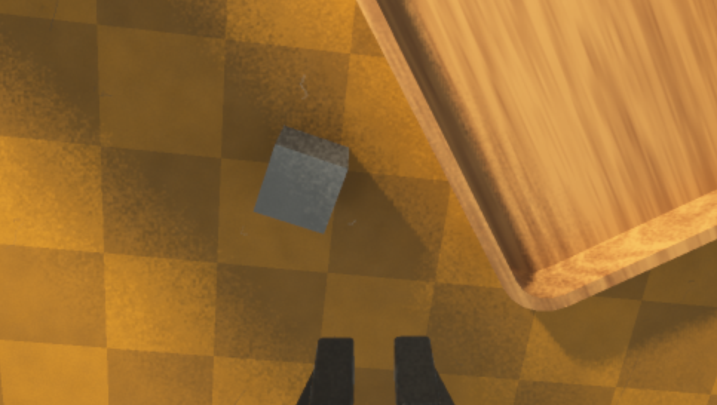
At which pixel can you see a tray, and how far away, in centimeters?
(564,31), 21.8 centimeters

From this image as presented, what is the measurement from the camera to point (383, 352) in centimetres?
27.4

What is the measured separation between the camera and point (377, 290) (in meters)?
0.262

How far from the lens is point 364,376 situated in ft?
0.915

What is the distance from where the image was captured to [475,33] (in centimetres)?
21.8

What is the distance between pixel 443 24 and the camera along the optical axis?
21.7 cm

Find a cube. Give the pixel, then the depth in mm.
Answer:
(303,180), 214 mm

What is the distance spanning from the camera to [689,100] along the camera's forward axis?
0.748 ft

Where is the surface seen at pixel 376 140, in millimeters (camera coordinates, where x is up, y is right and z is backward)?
(26, 8, -237)

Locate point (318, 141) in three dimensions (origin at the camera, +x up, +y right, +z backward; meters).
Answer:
(0.024, -0.015, -0.231)

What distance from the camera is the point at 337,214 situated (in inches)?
9.80

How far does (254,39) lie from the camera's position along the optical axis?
222 mm
